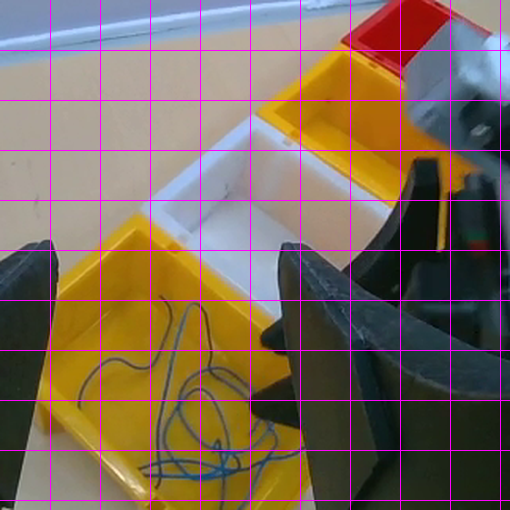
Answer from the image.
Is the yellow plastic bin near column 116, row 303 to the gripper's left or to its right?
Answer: Left.
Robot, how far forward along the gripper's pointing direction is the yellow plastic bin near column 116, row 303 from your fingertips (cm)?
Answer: 12.1 cm.
